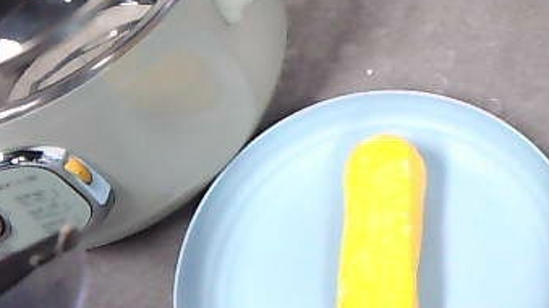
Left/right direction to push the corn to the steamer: left.
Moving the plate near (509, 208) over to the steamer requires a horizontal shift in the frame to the left.
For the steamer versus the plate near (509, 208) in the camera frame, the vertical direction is up.
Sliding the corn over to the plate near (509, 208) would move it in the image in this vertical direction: up.
